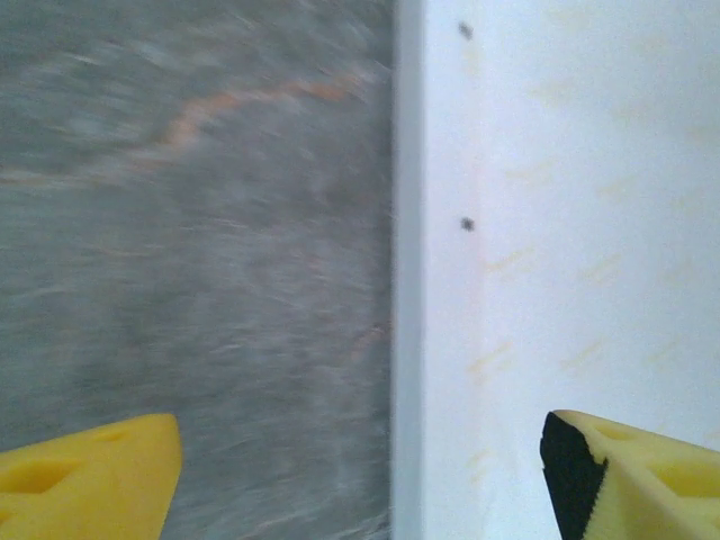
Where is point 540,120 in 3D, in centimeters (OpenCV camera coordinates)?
(9.1, -7.4, 21.6)

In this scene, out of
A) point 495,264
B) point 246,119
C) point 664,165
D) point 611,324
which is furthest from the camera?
point 664,165

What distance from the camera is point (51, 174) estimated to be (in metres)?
0.143

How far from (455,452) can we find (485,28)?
0.623 feet

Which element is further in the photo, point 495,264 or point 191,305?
point 495,264

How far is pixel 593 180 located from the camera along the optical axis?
0.752 ft

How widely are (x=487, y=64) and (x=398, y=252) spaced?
99 mm

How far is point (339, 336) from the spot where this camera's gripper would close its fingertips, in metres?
0.084

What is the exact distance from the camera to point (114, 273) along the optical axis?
0.148 meters

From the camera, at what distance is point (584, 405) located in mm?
216

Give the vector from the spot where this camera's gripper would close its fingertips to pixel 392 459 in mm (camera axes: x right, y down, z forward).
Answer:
(14, 43, 88)

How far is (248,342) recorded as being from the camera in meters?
0.163

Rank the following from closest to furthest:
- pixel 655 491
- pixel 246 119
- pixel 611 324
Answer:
pixel 655 491 < pixel 246 119 < pixel 611 324

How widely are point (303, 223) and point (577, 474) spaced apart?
0.415 ft

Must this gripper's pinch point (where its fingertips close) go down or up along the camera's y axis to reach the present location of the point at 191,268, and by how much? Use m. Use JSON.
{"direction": "up", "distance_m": 0.036}

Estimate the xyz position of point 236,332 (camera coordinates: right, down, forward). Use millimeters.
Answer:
(-43, 22, 162)

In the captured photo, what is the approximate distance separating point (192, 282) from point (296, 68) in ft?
0.314

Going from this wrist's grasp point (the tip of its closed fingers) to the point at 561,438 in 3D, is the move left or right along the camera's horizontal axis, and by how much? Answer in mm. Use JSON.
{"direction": "right", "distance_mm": 39}

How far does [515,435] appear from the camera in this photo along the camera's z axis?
0.642 ft

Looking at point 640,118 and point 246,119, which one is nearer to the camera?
point 246,119

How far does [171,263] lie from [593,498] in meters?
0.139

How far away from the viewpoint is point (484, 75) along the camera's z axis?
0.664 feet

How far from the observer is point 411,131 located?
0.186 metres

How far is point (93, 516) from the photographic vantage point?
0.067 meters

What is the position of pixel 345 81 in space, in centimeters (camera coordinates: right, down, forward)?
(-0.4, -8.0, 18.7)

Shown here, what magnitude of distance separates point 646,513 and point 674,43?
31.2 centimetres
